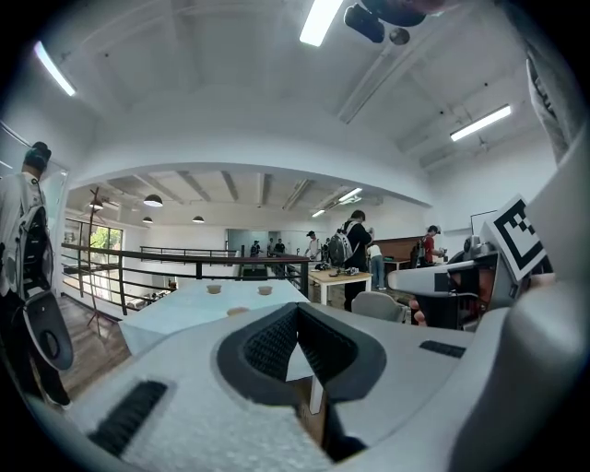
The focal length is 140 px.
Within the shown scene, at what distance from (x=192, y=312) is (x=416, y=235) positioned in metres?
4.977

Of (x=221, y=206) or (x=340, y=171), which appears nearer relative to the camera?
(x=340, y=171)

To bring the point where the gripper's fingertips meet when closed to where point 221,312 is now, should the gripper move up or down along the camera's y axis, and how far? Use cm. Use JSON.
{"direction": "down", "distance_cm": 37.6}

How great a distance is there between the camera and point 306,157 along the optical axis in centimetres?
185.3

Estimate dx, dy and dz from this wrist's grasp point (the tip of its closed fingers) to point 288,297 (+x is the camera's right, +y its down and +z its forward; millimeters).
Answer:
(-61, 411, 861)

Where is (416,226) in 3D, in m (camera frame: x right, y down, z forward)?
(3.595, -0.237, 3.376)

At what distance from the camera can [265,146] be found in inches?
67.58

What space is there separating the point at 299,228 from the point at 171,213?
247.38 inches

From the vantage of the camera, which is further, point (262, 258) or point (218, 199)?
point (218, 199)

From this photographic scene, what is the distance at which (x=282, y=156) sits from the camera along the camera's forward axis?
5.762 ft

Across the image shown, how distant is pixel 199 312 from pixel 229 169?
172.6cm

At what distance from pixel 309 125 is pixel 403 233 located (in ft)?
13.533

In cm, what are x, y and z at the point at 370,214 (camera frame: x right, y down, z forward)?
(306.2, -81.8, 527.2)

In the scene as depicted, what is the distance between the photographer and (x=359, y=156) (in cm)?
214.3

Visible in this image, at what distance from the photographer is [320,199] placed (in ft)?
20.553

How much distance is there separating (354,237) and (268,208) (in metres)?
5.171

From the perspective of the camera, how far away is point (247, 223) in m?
6.255

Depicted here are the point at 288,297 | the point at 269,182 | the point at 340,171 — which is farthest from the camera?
the point at 269,182

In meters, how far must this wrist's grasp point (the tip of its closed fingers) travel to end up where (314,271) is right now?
2.160

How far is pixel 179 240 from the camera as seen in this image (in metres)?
5.356

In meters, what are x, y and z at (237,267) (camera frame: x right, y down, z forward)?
(-2.466, 1.433, 5.603)

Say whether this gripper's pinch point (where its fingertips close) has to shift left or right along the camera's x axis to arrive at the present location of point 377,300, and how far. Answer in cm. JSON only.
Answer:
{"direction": "right", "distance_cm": 62.1}

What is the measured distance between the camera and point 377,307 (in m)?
0.915

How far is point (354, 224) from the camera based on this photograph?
2111 mm

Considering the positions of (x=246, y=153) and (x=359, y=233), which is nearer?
(x=246, y=153)

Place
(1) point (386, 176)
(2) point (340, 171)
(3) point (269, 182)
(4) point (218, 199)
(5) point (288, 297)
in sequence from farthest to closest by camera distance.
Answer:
(4) point (218, 199) → (3) point (269, 182) → (1) point (386, 176) → (2) point (340, 171) → (5) point (288, 297)

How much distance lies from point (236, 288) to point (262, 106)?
104.58 inches
